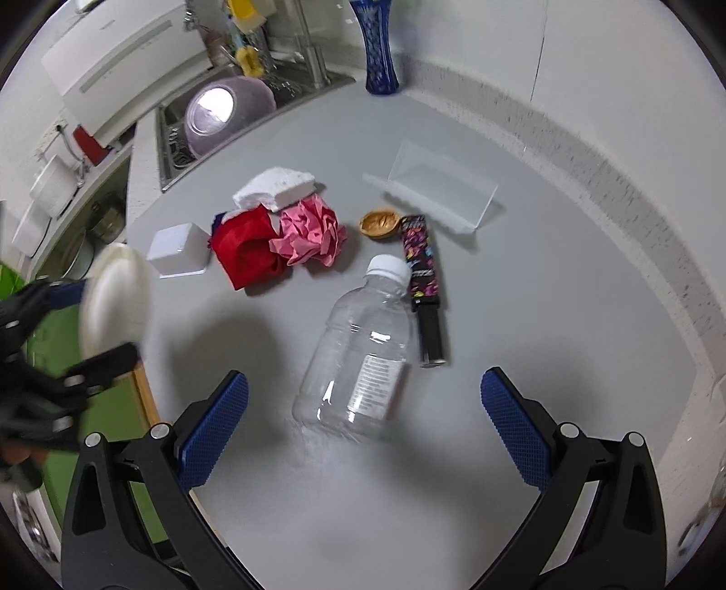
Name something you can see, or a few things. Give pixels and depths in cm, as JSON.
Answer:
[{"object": "bottle", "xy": [358, 349], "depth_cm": 21.3}, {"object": "bench", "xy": [544, 295], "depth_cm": 20.9}]

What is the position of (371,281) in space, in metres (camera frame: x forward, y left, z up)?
(0.201, -0.006, 0.009)

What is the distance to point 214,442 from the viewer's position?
2.95 inches

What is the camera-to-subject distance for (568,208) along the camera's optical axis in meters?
0.242

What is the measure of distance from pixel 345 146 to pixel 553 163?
0.271 metres

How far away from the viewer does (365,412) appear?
0.192m

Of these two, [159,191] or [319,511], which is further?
[159,191]

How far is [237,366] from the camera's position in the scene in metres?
0.220

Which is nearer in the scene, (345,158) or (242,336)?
(242,336)

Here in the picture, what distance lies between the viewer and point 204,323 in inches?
9.52

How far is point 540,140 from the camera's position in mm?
261

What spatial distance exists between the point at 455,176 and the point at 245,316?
10.19 inches

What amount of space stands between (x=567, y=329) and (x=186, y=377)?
1.154 feet

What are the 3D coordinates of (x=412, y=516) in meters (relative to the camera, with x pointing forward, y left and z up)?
(0.155, -0.037, -0.163)

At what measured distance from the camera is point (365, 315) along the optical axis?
0.217 metres

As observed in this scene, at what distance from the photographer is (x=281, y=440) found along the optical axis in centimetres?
19.1

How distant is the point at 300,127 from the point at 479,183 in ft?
0.882

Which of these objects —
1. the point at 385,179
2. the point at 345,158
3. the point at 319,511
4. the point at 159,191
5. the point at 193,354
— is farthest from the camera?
the point at 159,191
